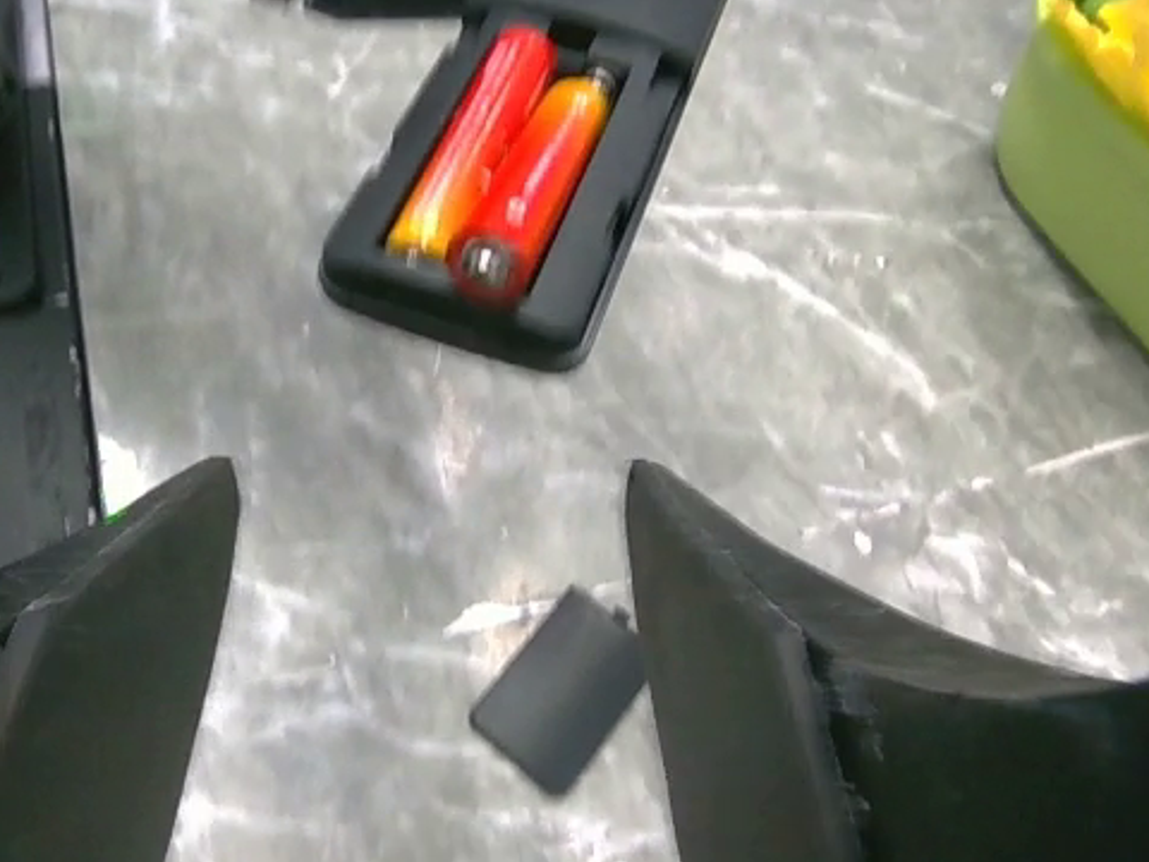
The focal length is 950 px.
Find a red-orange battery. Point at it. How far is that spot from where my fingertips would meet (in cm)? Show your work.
Where the fingertips would meet: at (426, 485), depth ≈ 14.9 cm
Red-orange battery: at (499, 252), depth ≈ 11.6 cm
Ahead = object depth - fingertip depth = 11.6 - 14.9 = -3.3 cm
Right of the fingertips ≈ 1.0 cm
Down from the fingertips ≈ -3.3 cm
Straight-line distance = sqrt(ahead^2 + right^2 + down^2) = sqrt((-3.3)^2 + 1.0^2 + (-3.3)^2) = 4.8 cm
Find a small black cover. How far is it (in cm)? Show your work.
Location: (556, 702)
Edge pixels: (521, 651), (614, 726)
Apparent span = sqrt((614 - 521)^2 + (726 - 651)^2) = 119 px
Real span ≈ 3.7 cm
Depth = focal length * real span / apparent span = 950 * 3.7 / 119 = 29.5 cm
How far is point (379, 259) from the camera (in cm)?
12.0
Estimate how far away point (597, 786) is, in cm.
29.0
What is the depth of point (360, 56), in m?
0.43
